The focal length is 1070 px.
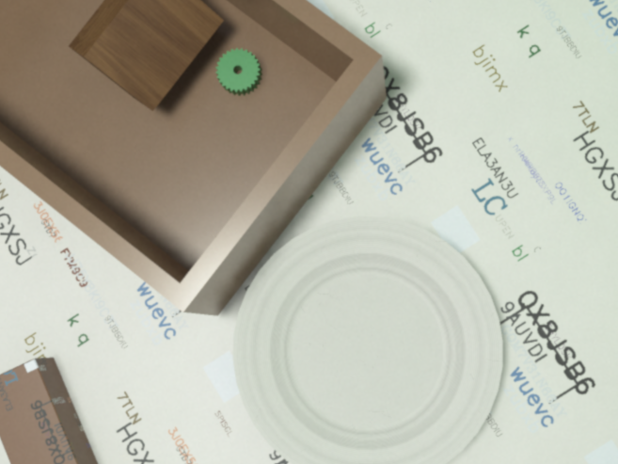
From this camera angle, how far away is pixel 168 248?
30.73 inches

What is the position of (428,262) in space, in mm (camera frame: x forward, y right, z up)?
(753, 84, -21)

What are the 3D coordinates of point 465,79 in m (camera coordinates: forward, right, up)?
(0.775, 0.113, 0.110)

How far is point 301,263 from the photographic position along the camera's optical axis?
761 mm

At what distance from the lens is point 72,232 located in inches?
31.17

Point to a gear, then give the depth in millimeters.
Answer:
(235, 65), 774 millimeters

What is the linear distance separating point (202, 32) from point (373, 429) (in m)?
0.303

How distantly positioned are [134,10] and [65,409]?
11.11 inches

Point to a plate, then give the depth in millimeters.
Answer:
(368, 348), 759 millimeters

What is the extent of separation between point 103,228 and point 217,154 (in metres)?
0.143

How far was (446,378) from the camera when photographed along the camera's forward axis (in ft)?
2.459

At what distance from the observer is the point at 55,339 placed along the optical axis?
0.785 metres

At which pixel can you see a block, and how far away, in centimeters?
(146, 41), 73.3 centimeters

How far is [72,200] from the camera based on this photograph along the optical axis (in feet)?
2.198

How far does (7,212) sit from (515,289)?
1.235 ft

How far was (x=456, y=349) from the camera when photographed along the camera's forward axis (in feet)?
2.458

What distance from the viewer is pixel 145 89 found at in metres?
0.742
